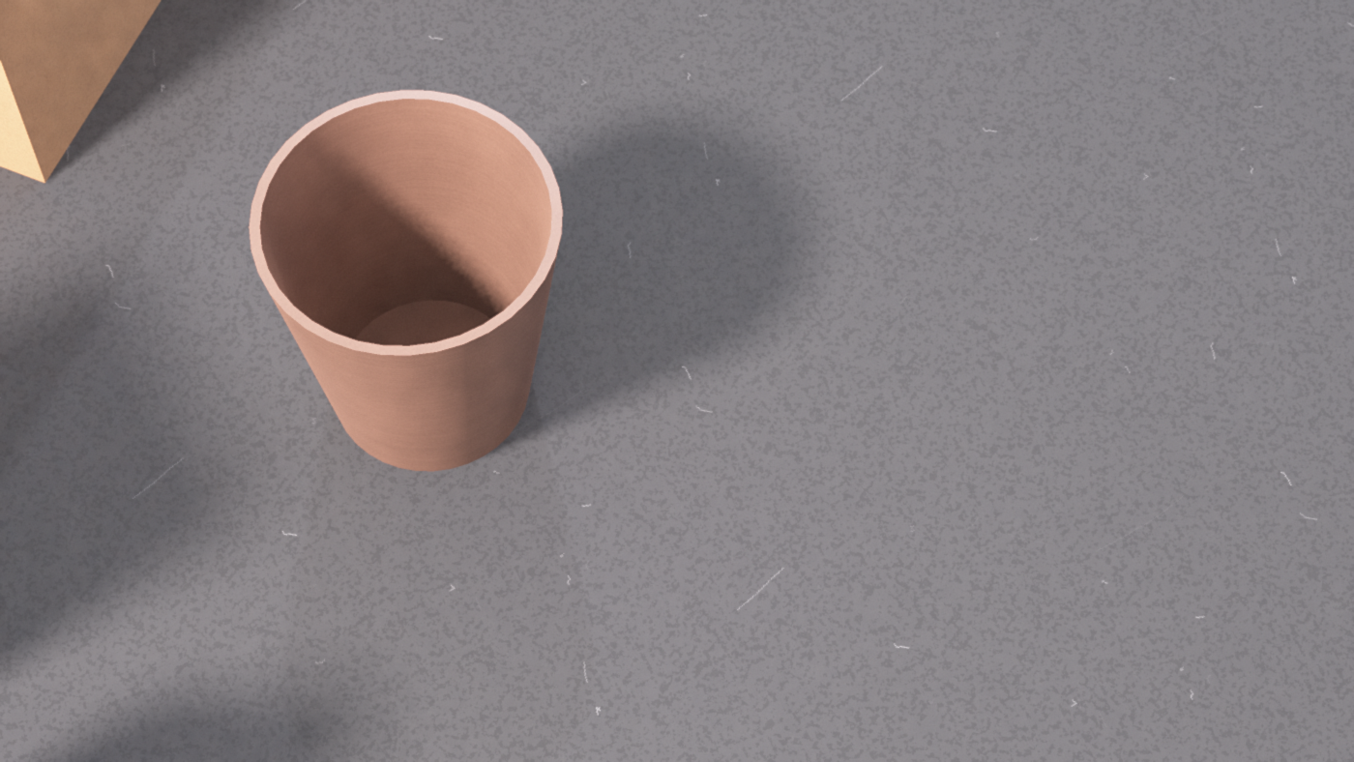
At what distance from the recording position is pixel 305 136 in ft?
2.582

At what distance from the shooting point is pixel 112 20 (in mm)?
901

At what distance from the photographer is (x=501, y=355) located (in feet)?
2.558

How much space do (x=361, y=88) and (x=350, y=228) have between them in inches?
3.96

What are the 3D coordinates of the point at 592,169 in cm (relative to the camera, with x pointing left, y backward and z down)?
(2.8, -89.9, -7.0)

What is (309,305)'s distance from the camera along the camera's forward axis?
82.3 centimetres

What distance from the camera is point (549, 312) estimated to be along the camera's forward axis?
873 millimetres

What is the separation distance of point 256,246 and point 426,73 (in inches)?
6.55

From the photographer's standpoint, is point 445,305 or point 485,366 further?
point 445,305

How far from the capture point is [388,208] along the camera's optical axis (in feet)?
2.726

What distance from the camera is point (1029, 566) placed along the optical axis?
0.831 metres

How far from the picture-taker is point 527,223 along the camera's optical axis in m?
0.809

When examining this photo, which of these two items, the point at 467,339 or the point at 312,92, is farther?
the point at 312,92

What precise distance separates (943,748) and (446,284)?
21.6 centimetres

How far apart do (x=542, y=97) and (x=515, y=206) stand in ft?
0.363

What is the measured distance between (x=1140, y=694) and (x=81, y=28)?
0.400 m

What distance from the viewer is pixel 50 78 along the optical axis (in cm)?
87.2

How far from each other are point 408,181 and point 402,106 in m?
0.033

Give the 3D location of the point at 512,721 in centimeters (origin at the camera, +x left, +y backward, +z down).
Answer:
(4.9, -80.5, 10.2)

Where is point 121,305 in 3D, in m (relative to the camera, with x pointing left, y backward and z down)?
(0.180, -0.873, -0.025)
